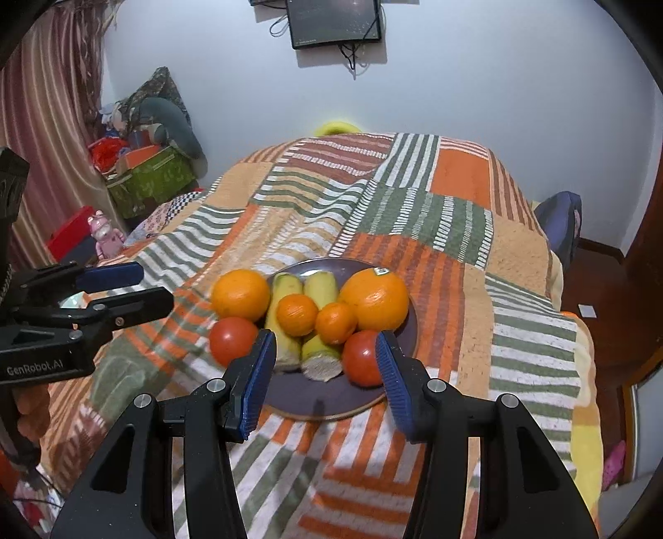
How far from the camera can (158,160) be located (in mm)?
1139

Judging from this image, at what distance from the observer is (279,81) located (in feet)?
3.20

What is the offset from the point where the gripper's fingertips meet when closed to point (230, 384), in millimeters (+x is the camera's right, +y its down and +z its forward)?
(-33, 1, -51)

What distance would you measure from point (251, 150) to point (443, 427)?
151.3cm

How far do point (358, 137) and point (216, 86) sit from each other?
1109mm

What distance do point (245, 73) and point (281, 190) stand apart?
1081mm

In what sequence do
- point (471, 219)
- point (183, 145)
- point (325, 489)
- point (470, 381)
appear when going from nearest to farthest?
point (325, 489)
point (470, 381)
point (471, 219)
point (183, 145)

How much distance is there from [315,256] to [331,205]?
0.10m

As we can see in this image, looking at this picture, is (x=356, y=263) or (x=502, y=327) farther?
(x=356, y=263)

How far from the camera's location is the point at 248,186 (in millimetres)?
457

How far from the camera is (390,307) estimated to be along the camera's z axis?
0.691ft

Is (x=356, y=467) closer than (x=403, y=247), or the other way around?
(x=356, y=467)

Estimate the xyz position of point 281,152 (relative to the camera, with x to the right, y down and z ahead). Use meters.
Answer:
(-0.088, -0.252, 0.482)

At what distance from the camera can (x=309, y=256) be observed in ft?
1.10

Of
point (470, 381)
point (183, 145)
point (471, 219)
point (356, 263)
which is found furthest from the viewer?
point (183, 145)

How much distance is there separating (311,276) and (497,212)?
330 mm

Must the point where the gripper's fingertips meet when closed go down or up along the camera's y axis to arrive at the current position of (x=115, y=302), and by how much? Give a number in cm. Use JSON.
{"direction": "up", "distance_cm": 2.2}

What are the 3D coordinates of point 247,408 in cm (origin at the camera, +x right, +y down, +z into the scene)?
(-2.4, 4.1, 6.9)

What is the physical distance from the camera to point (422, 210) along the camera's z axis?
1.168 ft

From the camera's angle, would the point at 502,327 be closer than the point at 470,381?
No

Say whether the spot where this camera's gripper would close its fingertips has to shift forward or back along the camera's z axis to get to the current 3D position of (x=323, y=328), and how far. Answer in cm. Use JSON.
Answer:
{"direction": "forward", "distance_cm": 6.9}

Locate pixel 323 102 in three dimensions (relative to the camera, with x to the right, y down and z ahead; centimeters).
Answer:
(-0.7, -81.8, 102.0)

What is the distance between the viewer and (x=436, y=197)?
1.231 feet

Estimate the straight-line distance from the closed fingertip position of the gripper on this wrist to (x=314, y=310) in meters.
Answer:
0.08

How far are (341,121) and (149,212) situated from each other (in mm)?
995

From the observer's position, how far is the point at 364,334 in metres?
0.20

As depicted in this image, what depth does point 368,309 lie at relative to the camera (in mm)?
213
